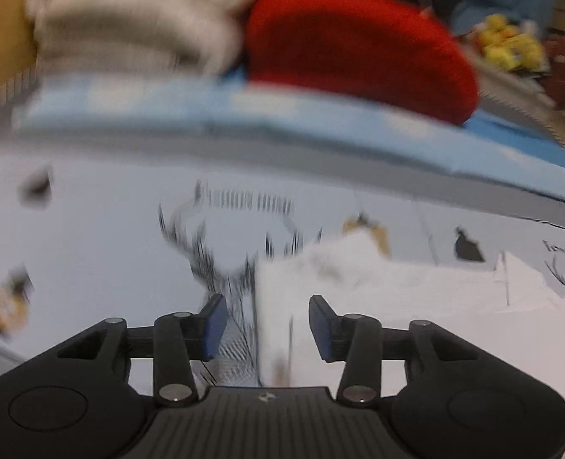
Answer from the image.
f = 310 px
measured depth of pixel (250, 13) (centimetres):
57
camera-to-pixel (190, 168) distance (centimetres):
43
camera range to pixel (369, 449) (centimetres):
4
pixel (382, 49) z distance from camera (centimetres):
55
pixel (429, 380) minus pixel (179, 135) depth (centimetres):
-42
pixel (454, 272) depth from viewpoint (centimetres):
36
